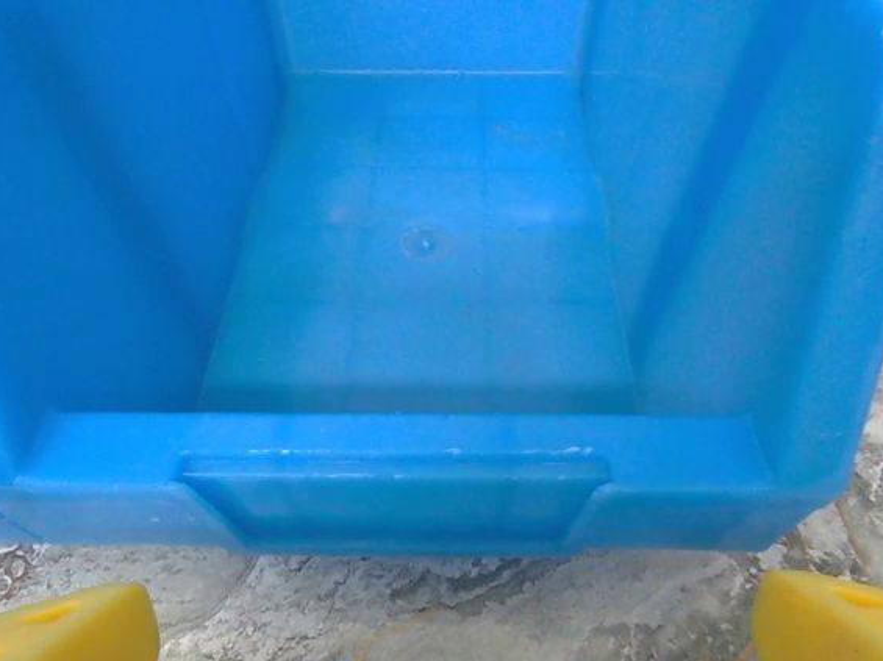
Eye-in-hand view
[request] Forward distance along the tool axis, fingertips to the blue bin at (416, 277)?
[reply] 12.5 centimeters
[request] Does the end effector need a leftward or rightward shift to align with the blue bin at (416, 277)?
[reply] Left
